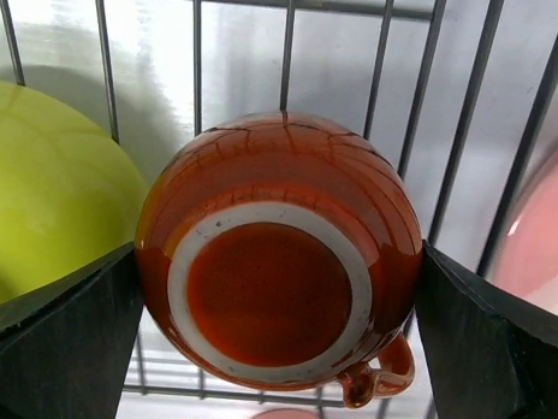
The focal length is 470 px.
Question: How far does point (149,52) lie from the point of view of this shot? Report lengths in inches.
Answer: 7.0 in

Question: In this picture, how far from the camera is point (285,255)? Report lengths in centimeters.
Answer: 11.4 cm

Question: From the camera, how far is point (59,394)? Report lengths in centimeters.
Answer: 9.7 cm

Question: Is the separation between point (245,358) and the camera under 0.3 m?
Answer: Yes

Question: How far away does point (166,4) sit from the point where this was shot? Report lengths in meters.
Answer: 0.169 m

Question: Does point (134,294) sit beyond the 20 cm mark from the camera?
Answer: No

